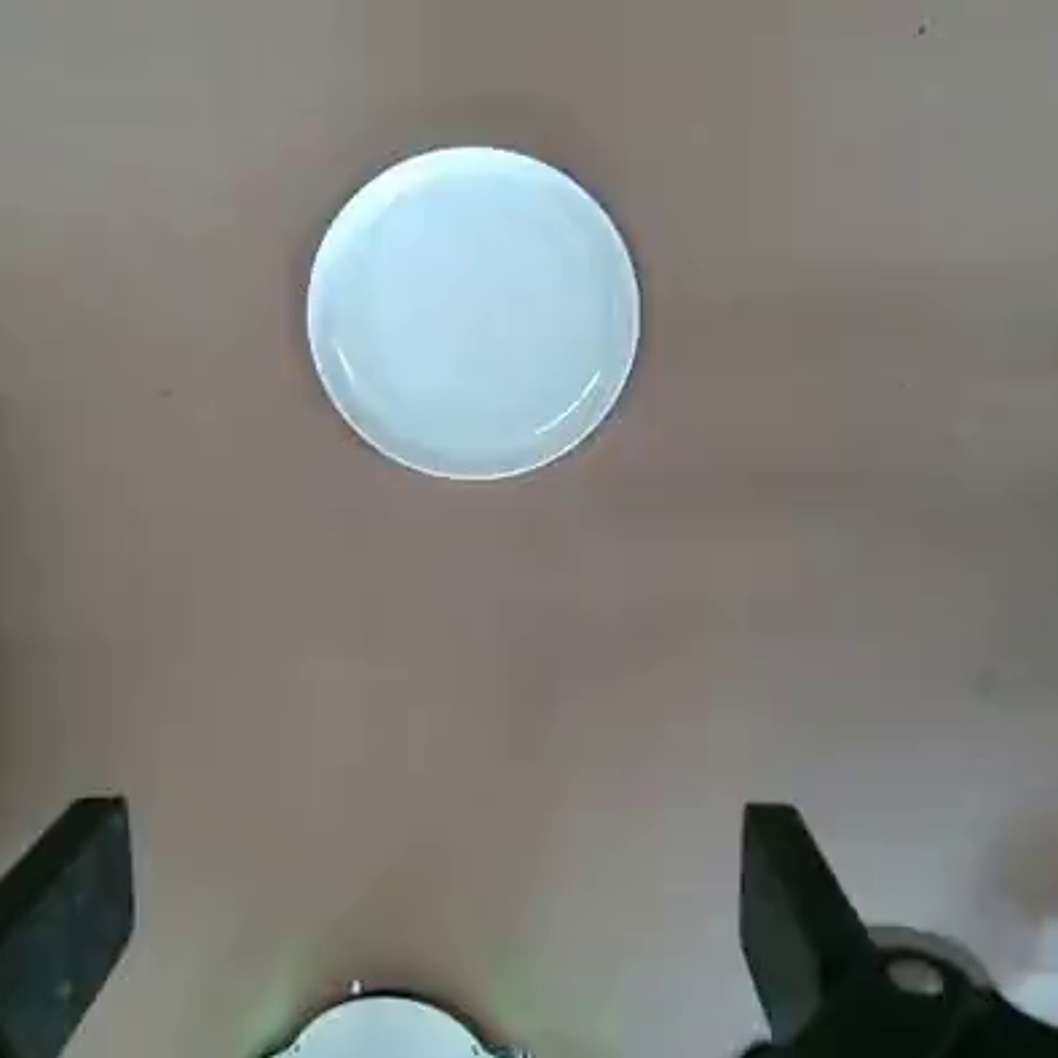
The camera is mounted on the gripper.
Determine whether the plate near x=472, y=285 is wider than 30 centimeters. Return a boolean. False
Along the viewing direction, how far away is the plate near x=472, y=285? 58.1 centimeters
